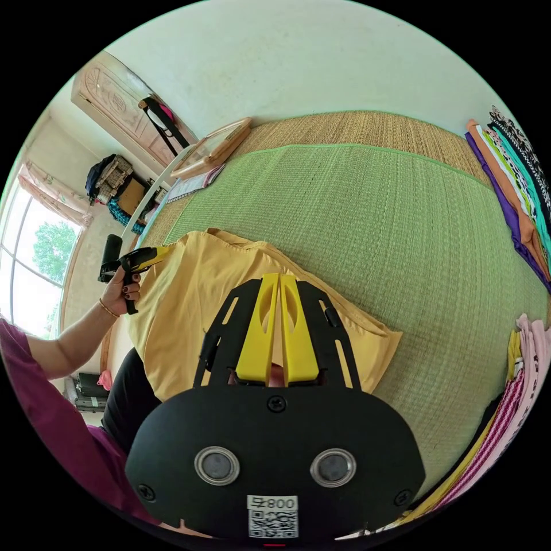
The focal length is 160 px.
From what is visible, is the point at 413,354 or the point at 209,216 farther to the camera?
the point at 209,216

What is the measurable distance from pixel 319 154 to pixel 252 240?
12.36 inches

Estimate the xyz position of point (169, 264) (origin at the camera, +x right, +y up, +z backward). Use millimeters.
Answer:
(-340, 54, -432)

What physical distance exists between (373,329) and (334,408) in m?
0.178

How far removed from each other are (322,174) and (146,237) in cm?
86.3

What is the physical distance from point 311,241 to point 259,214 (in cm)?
15.9

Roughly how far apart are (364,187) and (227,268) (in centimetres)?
33.1

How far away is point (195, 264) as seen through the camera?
340 mm

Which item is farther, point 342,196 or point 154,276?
point 154,276

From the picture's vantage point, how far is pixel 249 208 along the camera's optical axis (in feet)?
1.265

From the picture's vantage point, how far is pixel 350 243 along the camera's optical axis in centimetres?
26.0

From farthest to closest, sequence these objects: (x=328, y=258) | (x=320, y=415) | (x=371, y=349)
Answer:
(x=328, y=258), (x=371, y=349), (x=320, y=415)

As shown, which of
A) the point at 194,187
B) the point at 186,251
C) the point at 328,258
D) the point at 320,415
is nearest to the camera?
the point at 320,415

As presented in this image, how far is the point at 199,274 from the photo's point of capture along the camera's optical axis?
31.8cm

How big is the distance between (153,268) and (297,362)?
1.875ft

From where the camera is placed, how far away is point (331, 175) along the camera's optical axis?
31.6 cm

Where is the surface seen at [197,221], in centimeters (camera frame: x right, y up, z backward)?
(-27.1, 19.9, -47.6)

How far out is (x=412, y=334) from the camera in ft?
0.584

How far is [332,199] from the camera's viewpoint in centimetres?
29.7

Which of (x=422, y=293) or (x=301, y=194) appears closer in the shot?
(x=422, y=293)

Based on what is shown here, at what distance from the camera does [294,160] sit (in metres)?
0.381

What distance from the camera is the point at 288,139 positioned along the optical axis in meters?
0.435

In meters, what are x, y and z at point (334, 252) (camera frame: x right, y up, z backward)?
(0.097, 0.051, -0.267)
